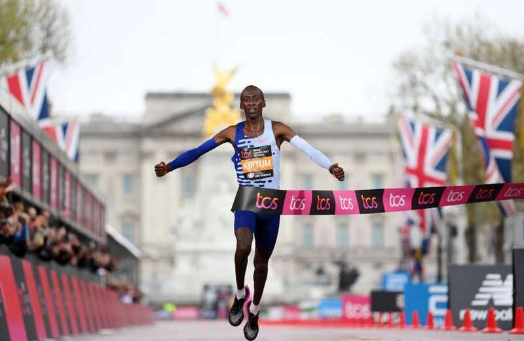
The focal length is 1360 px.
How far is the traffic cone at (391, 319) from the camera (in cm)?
3215.6
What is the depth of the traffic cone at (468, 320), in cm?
2187.5
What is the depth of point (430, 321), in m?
24.78
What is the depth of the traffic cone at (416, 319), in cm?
2710.9
